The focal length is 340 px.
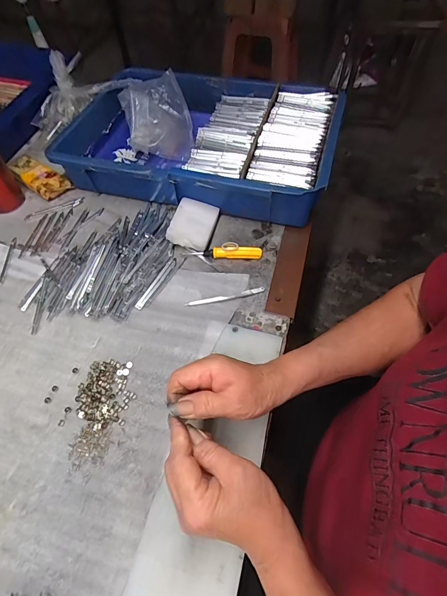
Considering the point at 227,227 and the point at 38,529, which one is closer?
the point at 38,529

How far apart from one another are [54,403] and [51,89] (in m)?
0.557

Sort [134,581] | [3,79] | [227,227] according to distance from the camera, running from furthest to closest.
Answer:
1. [3,79]
2. [227,227]
3. [134,581]

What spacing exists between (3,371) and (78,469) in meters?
0.156

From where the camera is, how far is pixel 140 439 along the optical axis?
1.171ft

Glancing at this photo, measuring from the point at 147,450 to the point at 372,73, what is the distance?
75.74 inches

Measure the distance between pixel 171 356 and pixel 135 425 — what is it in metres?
0.085

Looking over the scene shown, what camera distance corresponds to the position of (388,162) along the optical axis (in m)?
1.535

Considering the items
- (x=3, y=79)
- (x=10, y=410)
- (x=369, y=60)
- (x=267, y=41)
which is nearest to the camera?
(x=10, y=410)

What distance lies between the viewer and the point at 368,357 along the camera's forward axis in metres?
0.335

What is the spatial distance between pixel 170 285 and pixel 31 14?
1.723 meters

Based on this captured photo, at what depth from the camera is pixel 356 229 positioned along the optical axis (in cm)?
130.3

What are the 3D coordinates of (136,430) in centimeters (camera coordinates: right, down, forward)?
(-9.3, 14.2, 36.3)

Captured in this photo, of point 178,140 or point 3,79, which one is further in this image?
point 3,79

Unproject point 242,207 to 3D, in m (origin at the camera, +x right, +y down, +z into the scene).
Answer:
(0.028, -0.133, 0.495)

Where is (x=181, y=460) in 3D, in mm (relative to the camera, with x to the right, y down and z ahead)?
(-32, 122, 254)

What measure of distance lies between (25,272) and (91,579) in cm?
37.8

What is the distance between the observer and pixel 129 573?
296 mm

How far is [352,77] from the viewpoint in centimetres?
177.5

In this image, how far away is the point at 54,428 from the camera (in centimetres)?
36.7

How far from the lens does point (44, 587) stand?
0.967 feet

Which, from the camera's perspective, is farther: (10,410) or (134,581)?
(10,410)

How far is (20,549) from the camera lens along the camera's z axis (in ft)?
1.019
